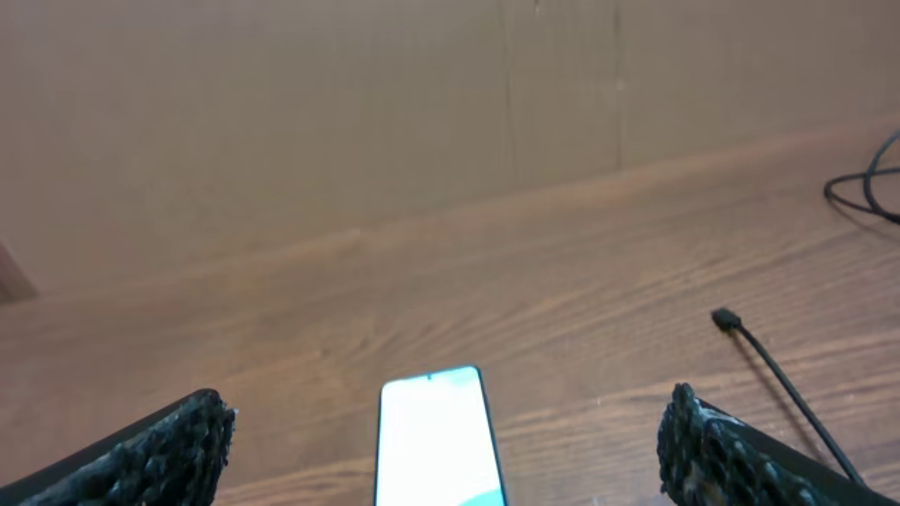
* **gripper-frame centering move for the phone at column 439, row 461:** 0.007 metres to the left, 0.161 metres down.
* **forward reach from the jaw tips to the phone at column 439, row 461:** 0.121 metres.
